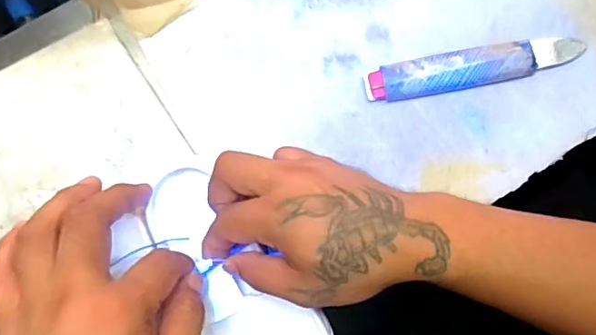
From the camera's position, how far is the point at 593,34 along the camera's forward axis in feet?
1.185

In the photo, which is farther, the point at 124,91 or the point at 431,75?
the point at 124,91

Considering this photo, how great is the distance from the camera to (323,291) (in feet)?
1.025

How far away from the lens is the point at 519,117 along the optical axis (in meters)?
0.368

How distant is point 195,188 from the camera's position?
0.367 metres

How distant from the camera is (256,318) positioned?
36.5 cm

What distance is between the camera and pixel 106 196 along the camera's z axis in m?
0.327

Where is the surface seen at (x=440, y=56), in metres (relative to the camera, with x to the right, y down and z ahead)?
(0.106, -0.082, 0.371)

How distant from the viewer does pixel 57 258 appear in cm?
30.9

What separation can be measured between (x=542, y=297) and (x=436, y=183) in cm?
11.7

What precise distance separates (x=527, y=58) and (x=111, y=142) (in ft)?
1.022

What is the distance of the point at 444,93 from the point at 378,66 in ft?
0.176

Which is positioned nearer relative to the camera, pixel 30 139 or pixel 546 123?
pixel 546 123

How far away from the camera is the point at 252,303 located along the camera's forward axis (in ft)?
1.206

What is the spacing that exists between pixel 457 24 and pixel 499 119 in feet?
0.258

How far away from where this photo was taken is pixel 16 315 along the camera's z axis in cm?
30.7

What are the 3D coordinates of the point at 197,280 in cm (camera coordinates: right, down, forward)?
(-6.1, 7.1, 34.7)

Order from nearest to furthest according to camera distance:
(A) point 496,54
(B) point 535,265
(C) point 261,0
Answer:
1. (B) point 535,265
2. (A) point 496,54
3. (C) point 261,0

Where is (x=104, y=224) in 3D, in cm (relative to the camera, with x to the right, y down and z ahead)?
(-10.8, 3.2, 32.0)

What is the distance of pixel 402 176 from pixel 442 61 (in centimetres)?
9.0

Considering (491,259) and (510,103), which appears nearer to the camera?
(491,259)

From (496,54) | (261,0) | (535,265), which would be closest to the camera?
(535,265)

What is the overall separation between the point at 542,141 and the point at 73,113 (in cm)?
34.8
